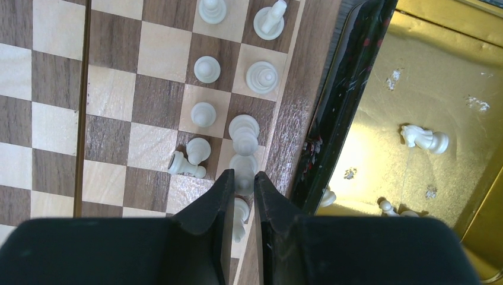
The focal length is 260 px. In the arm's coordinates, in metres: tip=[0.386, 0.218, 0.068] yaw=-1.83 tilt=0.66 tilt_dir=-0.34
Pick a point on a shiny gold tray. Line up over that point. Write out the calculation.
Shiny gold tray: at (442, 47)
Spot straight below the gripper: (243, 176)
Error right in the image: about 0.148 m
Error up in the image: about 0.081 m
Image right, in the arm's axes = (cos(yaw), sin(yaw)) = (cos(-1.83), sin(-1.83)) = (-0.256, -0.967)
Image up, in the arm's axes = (-sin(yaw), cos(yaw)) = (0.967, -0.256)
Move = error right * image right + error up * image up = 0.148 * (-0.256, -0.967) + 0.081 * (0.967, -0.256) = (0.040, -0.164) m
Target = tip + move = (0.386, 0.218) + (0.040, -0.164) = (0.426, 0.054) m
Distance to move = sqrt(0.040^2 + (-0.164)^2) = 0.169 m
Lined up before moving (within 0.02 m)? 0.169 >= 0.02, so no
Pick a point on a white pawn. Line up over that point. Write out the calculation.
White pawn: at (243, 126)
Spot straight below the gripper: (243, 176)
Error right in the image: about 0.001 m
Error up in the image: about 0.027 m
Image right, in the arm's axes = (cos(yaw), sin(yaw)) = (cos(-1.83), sin(-1.83)) = (-0.256, -0.967)
Image up, in the arm's axes = (-sin(yaw), cos(yaw)) = (0.967, -0.256)
Move = error right * image right + error up * image up = 0.001 * (-0.256, -0.967) + 0.027 * (0.967, -0.256) = (0.026, -0.008) m
Target = tip + move = (0.386, 0.218) + (0.026, -0.008) = (0.412, 0.210) m
Distance to move = sqrt(0.026^2 + (-0.008)^2) = 0.027 m
Lined up before moving (within 0.02 m)? 0.027 >= 0.02, so no
